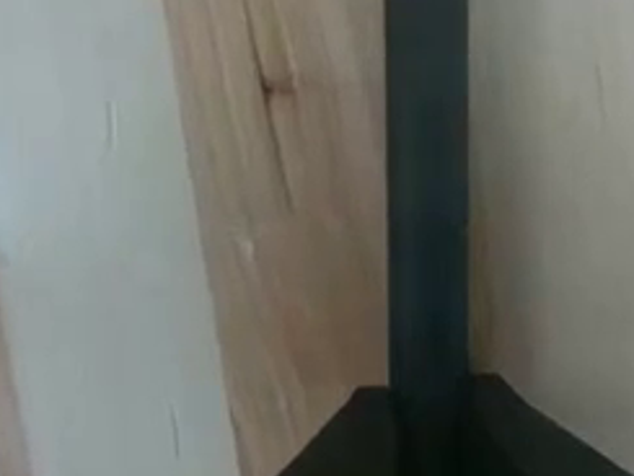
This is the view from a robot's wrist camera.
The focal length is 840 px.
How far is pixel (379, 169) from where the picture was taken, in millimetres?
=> 95
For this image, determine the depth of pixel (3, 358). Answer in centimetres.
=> 11.6
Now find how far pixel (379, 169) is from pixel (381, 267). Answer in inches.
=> 0.4
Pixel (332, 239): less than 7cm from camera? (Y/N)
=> N
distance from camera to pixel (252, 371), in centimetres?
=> 10.5
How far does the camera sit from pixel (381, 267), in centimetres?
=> 9.7
